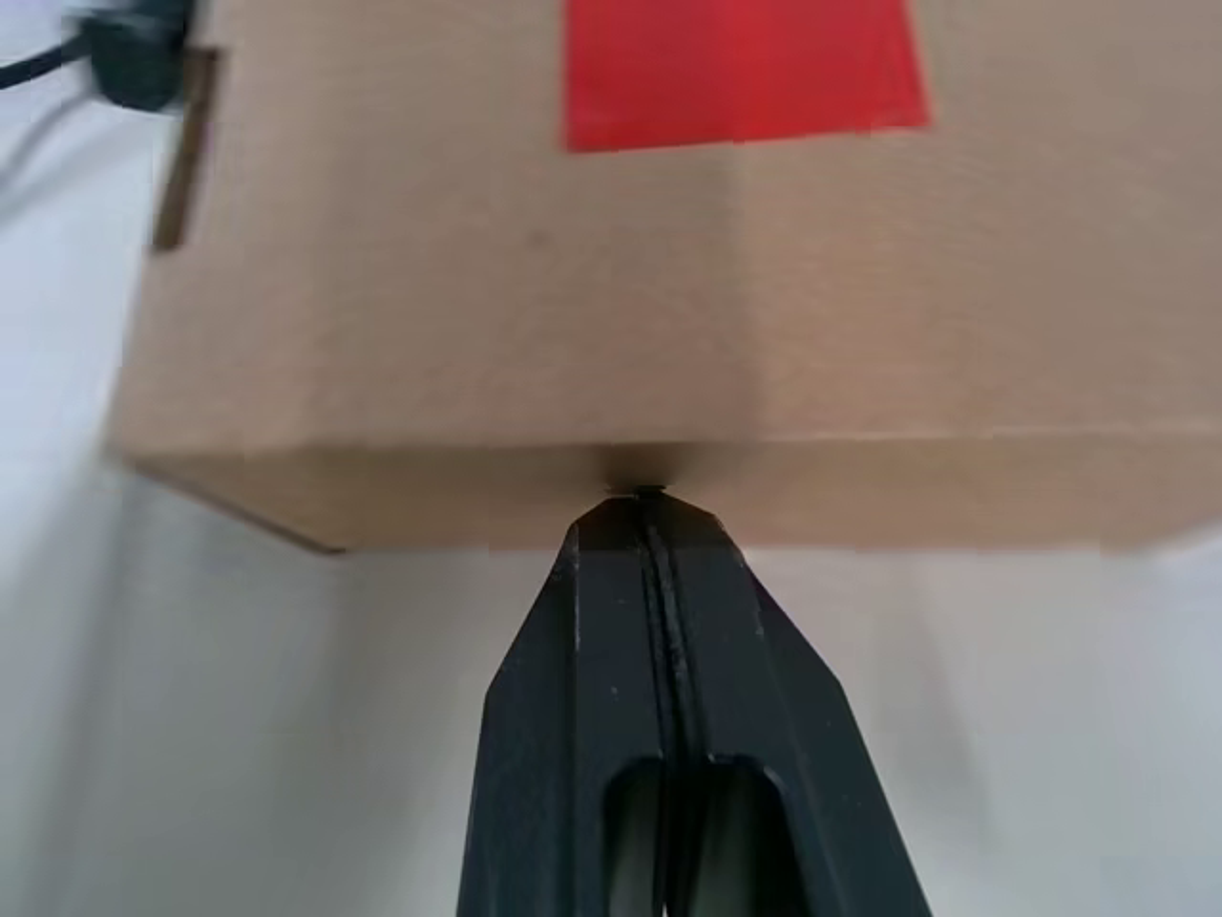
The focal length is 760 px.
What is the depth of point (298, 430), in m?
0.078
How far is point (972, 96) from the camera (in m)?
0.089
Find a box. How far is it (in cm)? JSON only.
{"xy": [426, 325], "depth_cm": 8.0}
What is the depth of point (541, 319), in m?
0.080
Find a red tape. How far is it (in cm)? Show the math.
Location: (638, 81)
Edge pixels: (568, 75), (919, 75)
Apparent size = 919 − 568 = 351 px
True size ≈ 4.2 cm
Depth = focal length × true size / apparent size = 760 × 4.2 / 351 = 9.1 cm
